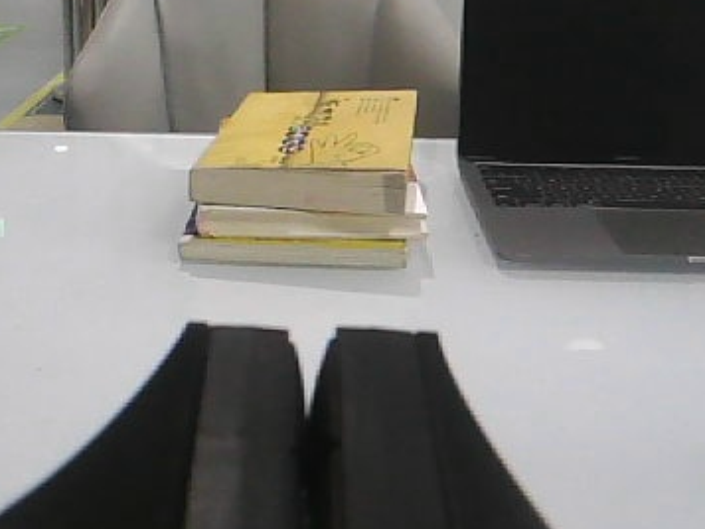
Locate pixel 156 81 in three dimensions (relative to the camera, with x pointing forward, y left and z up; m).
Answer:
(1.109, 0.228, 0.213)

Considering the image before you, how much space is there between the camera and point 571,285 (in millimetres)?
635

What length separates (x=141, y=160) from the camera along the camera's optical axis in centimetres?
83.5

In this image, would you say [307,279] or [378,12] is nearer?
[307,279]

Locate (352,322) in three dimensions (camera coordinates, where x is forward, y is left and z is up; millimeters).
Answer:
(583, 0, -34)

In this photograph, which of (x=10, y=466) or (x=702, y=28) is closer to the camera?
(x=10, y=466)

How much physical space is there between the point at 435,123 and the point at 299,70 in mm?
197

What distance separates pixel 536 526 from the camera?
8.5 centimetres

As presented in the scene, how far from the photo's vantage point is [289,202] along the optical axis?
2.091ft

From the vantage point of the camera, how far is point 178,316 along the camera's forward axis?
57.6 centimetres

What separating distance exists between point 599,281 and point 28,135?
1.767 ft

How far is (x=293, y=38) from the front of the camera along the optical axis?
118.0 centimetres

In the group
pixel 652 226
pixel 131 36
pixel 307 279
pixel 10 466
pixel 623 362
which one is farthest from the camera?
pixel 131 36

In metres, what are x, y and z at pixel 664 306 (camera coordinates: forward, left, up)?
(0.613, -0.192, -0.025)

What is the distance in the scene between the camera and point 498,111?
32.57 inches

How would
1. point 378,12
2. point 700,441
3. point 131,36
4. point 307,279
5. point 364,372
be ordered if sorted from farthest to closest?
1. point 378,12
2. point 131,36
3. point 307,279
4. point 700,441
5. point 364,372

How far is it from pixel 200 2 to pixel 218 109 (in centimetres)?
12.9

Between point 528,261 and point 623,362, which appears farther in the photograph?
point 528,261

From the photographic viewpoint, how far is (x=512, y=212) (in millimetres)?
725

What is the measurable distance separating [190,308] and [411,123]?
0.774 feet

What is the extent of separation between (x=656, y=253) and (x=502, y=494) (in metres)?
0.607

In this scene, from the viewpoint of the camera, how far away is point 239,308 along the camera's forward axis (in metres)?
0.590

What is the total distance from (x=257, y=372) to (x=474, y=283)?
0.533 meters
